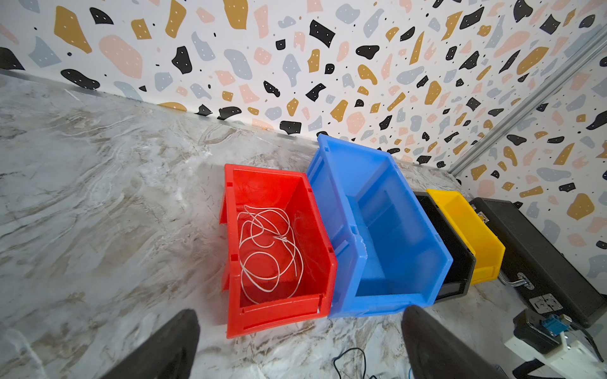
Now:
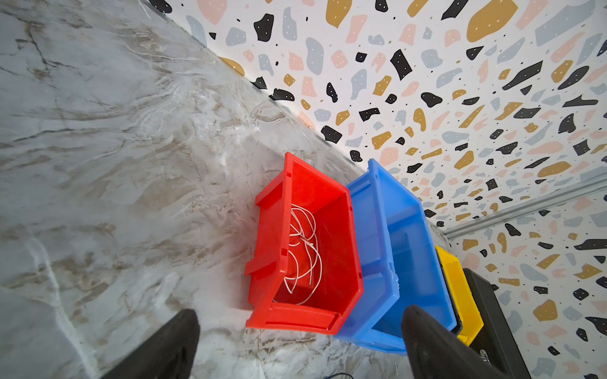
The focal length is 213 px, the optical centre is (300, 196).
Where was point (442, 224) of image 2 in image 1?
[443, 163]
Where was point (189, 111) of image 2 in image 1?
[135, 165]
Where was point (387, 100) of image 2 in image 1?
[326, 72]
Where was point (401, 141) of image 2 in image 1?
[360, 103]
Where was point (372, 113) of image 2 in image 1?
[319, 90]
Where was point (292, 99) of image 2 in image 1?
[239, 111]
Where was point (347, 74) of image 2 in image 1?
[277, 65]
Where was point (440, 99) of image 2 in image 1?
[377, 47]
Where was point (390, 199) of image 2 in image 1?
[355, 164]
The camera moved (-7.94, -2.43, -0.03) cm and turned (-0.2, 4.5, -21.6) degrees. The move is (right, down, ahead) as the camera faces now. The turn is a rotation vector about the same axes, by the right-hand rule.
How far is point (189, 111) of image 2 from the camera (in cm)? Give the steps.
In image 1: (135, 165)
Lens distortion: small
Corrected for the turn = (135, 165) rotated by (0.2, -4.5, 21.6) degrees = (132, 97)
Shift in x = 132 - 189 = -57 px
Pixels from centre = 132 - 300 = -168 px
Depth = (focal length * move right - pixels from centre * move ahead) / shift = (213 * (-7.94) - (-168) * (-0.03)) / (-57) = (-1691.22 - 5.04) / (-57) = -1696.26 / (-57) = 29.8 cm
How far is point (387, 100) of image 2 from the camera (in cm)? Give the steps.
In image 1: (326, 72)
Lens distortion: small, but non-square pixels can throw off triangulation
Estimated depth ~ 45.7 cm
